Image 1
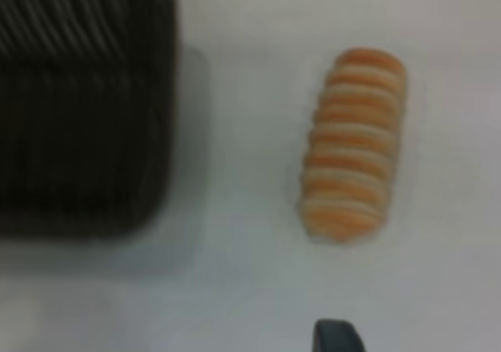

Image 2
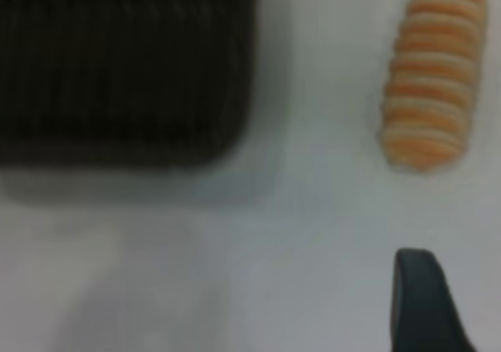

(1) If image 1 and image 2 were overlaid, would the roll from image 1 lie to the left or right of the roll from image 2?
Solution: left
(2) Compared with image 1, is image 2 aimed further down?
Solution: yes
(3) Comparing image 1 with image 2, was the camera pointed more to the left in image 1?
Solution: no
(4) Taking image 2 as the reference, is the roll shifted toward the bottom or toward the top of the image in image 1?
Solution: toward the bottom
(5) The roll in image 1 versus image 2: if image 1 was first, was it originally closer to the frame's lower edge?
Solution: yes
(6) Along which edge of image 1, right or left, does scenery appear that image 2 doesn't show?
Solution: right
